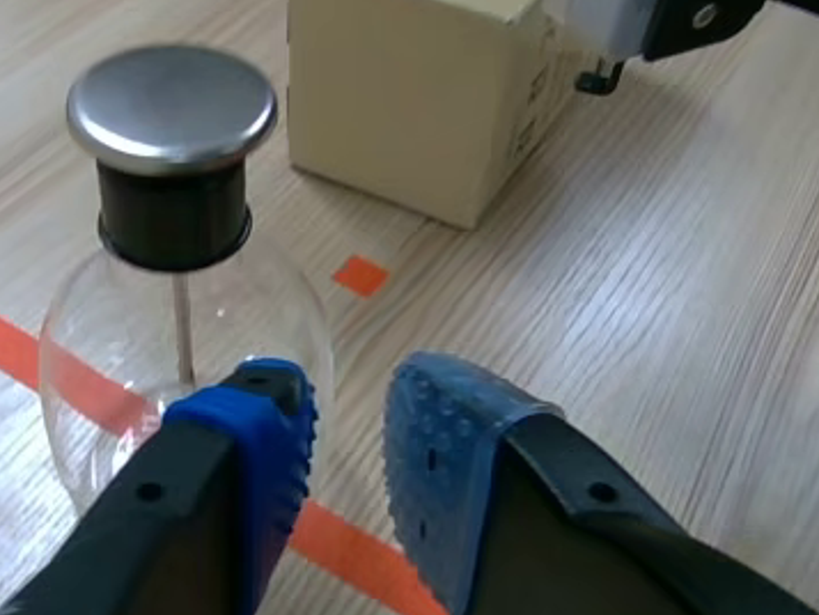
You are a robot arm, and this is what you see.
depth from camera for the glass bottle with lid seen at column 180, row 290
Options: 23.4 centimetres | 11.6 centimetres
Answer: 23.4 centimetres
